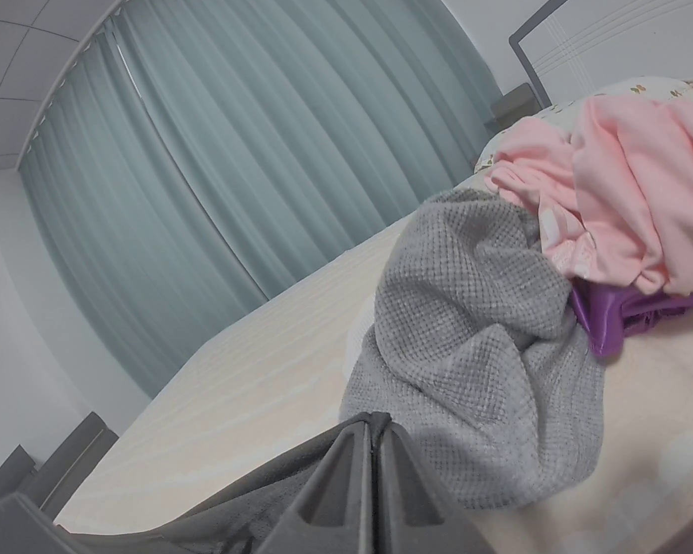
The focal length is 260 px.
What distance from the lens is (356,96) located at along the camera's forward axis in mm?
1154

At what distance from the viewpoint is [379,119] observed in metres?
1.183

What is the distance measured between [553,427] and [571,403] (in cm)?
1.7

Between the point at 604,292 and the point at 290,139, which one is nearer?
the point at 604,292

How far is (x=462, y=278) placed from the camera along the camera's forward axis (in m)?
0.107

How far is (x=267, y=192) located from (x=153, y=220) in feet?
2.653

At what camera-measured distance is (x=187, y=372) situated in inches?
31.84

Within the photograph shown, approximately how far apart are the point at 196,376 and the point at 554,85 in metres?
1.682

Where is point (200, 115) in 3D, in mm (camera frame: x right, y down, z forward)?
(-819, -896, 1205)

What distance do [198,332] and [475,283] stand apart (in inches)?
73.83

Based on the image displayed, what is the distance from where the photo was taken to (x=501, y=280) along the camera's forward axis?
106 millimetres

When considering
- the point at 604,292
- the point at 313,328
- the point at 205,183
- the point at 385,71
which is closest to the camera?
the point at 604,292

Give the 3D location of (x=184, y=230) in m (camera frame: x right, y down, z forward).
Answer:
(-0.973, -0.288, 1.416)

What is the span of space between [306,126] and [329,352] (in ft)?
4.111

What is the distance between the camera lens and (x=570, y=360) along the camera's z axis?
9.4cm

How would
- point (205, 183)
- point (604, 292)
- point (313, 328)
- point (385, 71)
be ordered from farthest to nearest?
point (205, 183)
point (385, 71)
point (313, 328)
point (604, 292)

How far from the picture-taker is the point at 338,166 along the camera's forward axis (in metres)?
1.257

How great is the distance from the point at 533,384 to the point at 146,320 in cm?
222.1

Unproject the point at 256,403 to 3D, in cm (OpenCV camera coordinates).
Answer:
(-11.5, 15.7, 29.4)

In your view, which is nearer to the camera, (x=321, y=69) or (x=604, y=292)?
(x=604, y=292)

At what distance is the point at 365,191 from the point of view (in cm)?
128.4

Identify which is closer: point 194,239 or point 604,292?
point 604,292

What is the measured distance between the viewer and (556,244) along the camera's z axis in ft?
0.335
